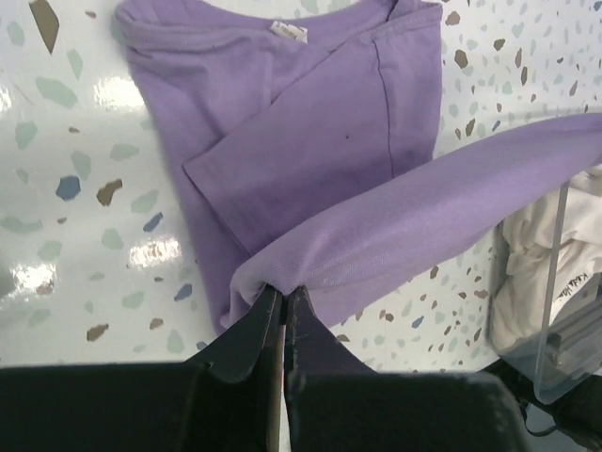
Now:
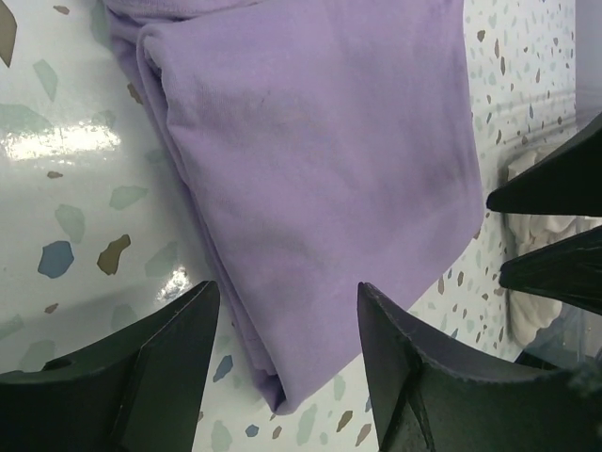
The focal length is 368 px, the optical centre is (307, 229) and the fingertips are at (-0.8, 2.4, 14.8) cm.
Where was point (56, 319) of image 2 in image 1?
[65, 229]
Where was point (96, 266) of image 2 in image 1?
[95, 198]
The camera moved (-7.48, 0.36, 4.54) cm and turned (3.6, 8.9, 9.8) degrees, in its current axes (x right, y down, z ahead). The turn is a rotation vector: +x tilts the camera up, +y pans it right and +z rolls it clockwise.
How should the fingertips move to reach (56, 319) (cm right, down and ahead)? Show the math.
In image 1: (65, 229)
Lens distortion: small
With the camera's turn undone = (65, 229) rotated by (-3.6, -8.9, -9.8) degrees = (-22, 306)
Disparity in x = -22 − 56 = -78 px
Pixels from centre = -22 − 307 = -329 px
Depth = (focal length × move right − pixels from centre × move ahead) / disparity = (368 × (-7.48) − (-329) × 4.54) / (-78) = (-2752.64 − (-1493.66)) / (-78) = -1258.98 / (-78) = 16.1 cm
Right of the camera ≈ -11.1 cm
Down from the camera ≈ 4.0 cm
From the fingertips = (right, down, depth) − fingertips = (-11.1, 4.0, 16.1) − (-0.8, 2.4, 14.8) = (-10.3, 1.6, 1.3) cm
Between the fingers? no
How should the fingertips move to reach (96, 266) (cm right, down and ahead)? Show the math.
In image 1: (95, 198)
Lens distortion: small
With the camera's turn undone = (95, 198) rotated by (-3.6, -8.9, -9.8) degrees = (10, 265)
Disparity in x = 10 − 96 = -86 px
Pixels from centre = 10 − 307 = -297 px
Depth = (focal length × move right − pixels from centre × move ahead) / disparity = (368 × (-7.48) − (-297) × 4.54) / (-86) = (-2752.64 − (-1348.38)) / (-86) = -1404.26 / (-86) = 16.3 cm
Right of the camera = (x − centre x) × depth / focal length = (96 − 307) × 16.3 / 368 = -9.3 cm
Down from the camera = (y − centre y) × depth / focal length = (266 − 229) × 16.3 / 368 = 1.6 cm
From the fingertips = (right, down, depth) − fingertips = (-9.3, 1.6, 16.3) − (-0.8, 2.4, 14.8) = (-8.5, -0.8, 1.5) cm
Between the fingers? no
